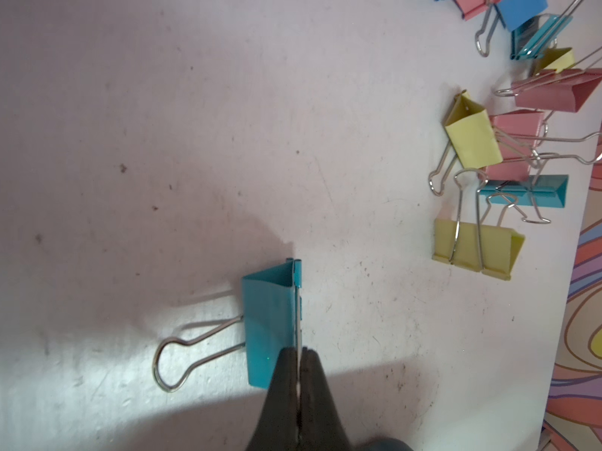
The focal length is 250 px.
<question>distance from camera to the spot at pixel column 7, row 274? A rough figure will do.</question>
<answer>About 0.08 m</answer>
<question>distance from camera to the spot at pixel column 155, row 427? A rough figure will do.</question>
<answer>About 0.11 m</answer>
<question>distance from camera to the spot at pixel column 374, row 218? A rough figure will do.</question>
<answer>About 0.17 m</answer>
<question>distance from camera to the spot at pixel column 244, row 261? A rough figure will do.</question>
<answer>About 0.13 m</answer>
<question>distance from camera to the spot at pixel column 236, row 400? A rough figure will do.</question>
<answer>About 0.13 m</answer>
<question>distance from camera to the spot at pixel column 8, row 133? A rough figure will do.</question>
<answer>About 0.08 m</answer>
